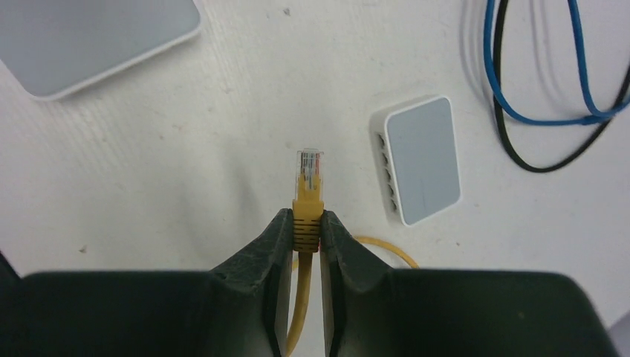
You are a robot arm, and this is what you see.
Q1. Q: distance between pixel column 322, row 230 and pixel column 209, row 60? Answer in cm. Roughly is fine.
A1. I'd say 15 centimetres.

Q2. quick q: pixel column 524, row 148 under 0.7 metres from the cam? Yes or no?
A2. Yes.

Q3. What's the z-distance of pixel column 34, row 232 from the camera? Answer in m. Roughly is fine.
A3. It's roughly 0.20 metres from the lens.

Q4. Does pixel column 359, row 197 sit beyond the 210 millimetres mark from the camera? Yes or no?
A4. Yes.

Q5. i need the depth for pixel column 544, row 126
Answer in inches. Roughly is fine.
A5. That's 14 inches.

